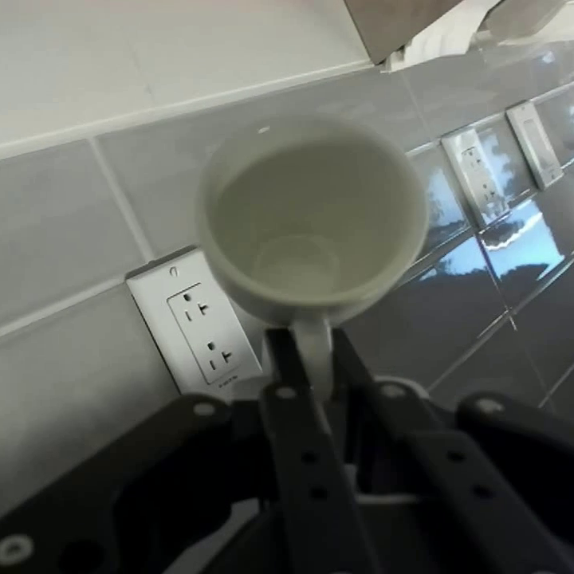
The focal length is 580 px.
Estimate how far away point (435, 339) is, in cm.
58.9
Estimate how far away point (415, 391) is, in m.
0.129
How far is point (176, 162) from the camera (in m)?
0.465
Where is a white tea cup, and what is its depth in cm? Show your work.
Pixel: (303, 306)
Opposite edges: (197, 229), (428, 210)
Apparent size = sqrt((428 - 197)^2 + (229 - 210)^2) = 232 px
Real size ≈ 6.2 cm
Distance = focal length * real size / apparent size = 580 * 6.2 / 232 = 15.5 cm
